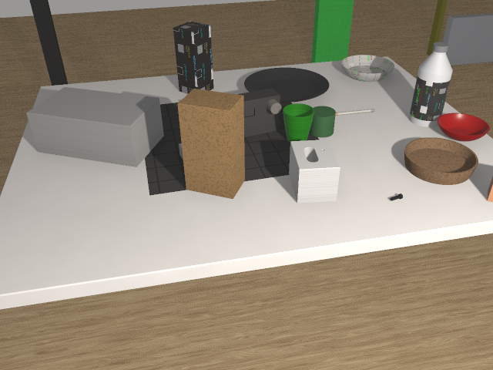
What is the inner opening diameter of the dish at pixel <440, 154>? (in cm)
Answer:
12.8 centimetres
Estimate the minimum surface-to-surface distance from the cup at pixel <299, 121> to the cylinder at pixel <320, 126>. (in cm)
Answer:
1.0 centimetres
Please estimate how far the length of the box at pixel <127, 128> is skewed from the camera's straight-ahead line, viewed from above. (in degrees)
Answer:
74 degrees
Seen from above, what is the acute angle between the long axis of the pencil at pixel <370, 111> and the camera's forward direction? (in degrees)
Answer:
79 degrees
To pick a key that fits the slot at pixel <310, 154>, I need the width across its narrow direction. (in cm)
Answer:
2.0 centimetres
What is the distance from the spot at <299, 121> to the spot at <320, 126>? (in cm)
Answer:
7.4 centimetres
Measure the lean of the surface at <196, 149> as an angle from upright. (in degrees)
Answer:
0 degrees
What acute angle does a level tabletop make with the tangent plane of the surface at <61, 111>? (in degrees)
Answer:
0 degrees
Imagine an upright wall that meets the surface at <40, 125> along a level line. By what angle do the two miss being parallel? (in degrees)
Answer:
0 degrees
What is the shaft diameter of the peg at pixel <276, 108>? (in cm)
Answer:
2.5 centimetres
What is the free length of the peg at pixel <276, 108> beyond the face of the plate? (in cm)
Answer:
2.2 centimetres
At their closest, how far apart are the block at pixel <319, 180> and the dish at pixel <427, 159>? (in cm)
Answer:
15.6 centimetres
